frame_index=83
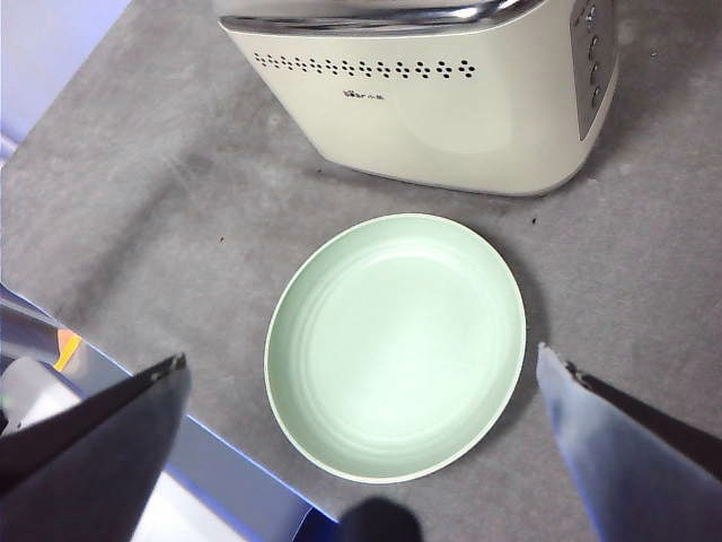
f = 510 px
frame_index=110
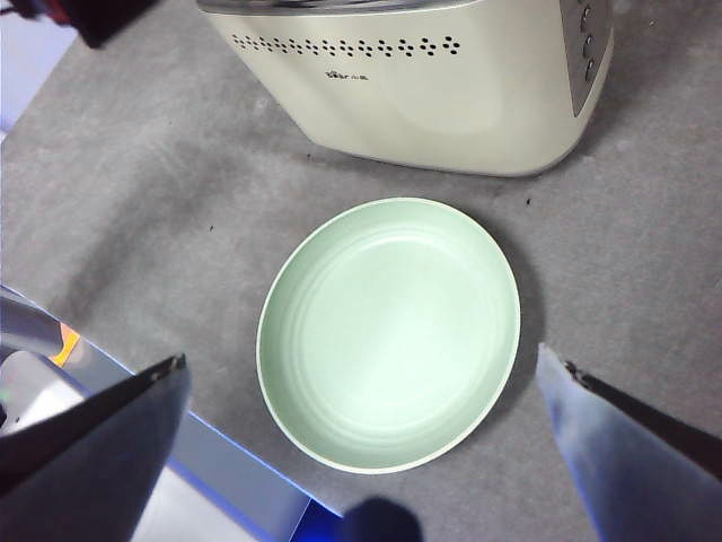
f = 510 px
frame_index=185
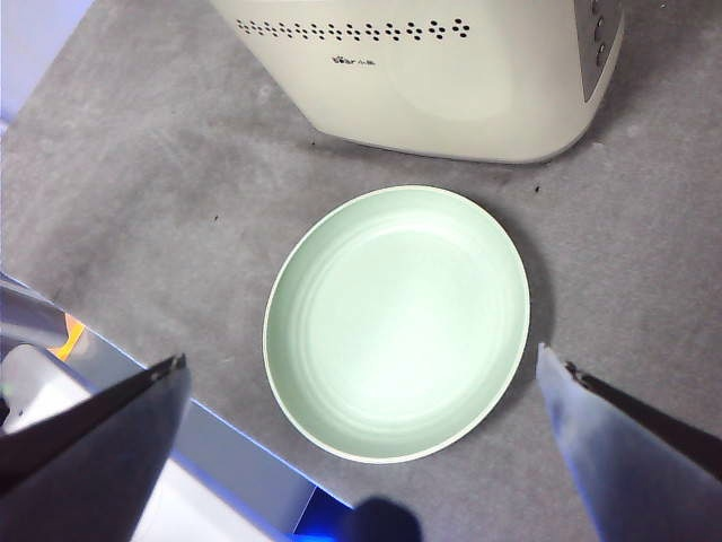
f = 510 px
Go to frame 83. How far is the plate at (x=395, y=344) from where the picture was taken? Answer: About 15.2 inches.
